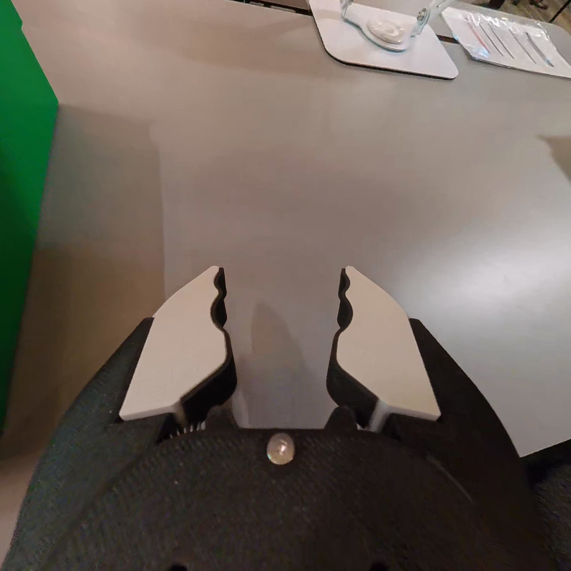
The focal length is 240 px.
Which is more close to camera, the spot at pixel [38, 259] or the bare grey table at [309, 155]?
spot at pixel [38, 259]
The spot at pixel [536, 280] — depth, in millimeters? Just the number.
249
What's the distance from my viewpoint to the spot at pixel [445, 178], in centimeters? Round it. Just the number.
28
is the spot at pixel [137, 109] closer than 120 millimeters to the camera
No.
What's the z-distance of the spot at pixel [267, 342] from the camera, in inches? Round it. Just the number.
7
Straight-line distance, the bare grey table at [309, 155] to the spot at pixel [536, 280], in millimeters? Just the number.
270
